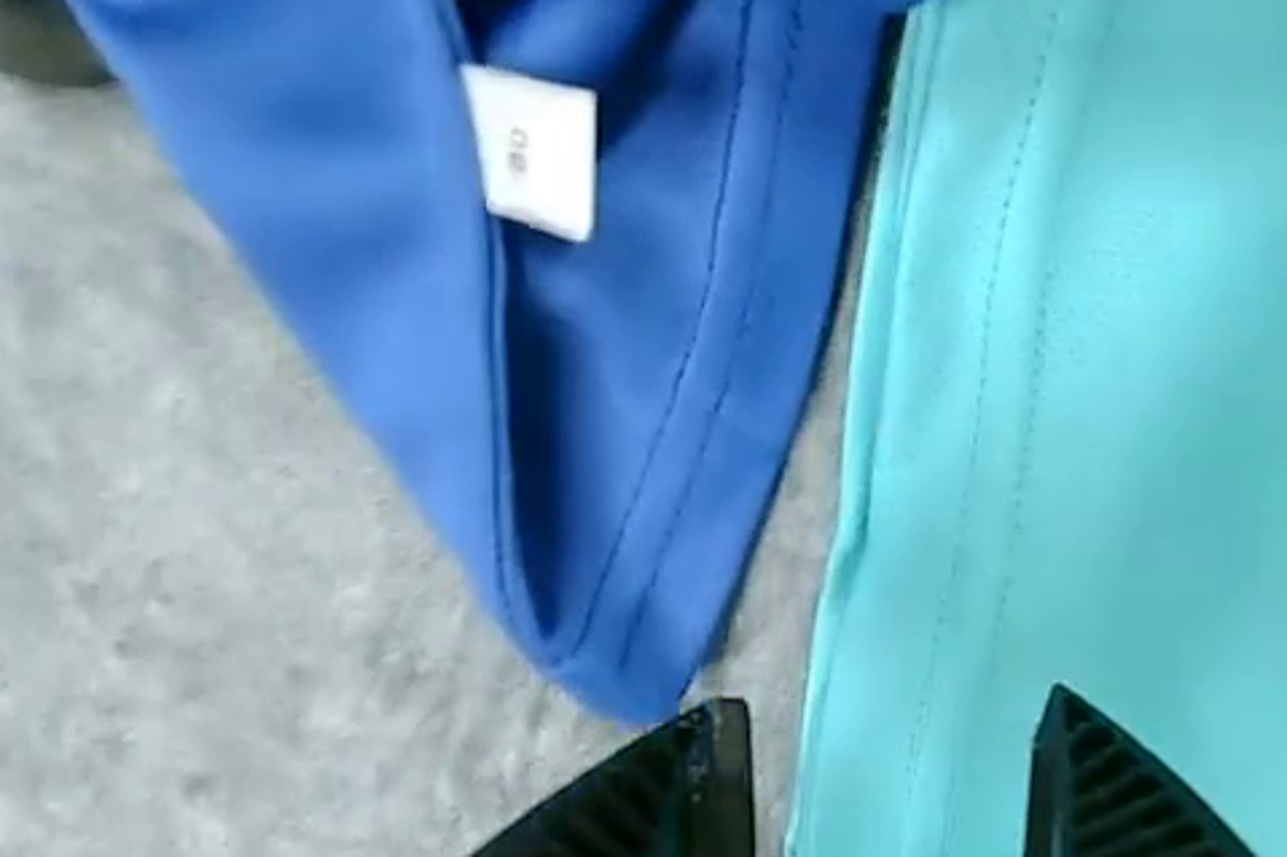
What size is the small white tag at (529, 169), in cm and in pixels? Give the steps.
Physical size ≈ 1.5 cm
Endpoints: (529, 79), (529, 227)
Size in the image = 227 - 79 = 148 px
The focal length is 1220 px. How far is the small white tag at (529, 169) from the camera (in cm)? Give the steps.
Depth = focal length · physical size / size in the image = 1220 · 1.5 / 148 = 12.4 cm
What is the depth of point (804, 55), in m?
0.14
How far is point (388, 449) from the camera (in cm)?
14.8
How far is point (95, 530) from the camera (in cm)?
16.1
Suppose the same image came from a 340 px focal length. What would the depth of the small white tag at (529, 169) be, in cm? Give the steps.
Depth = focal length · physical size / size in the image = 340 · 1.5 / 148 = 3.4 cm
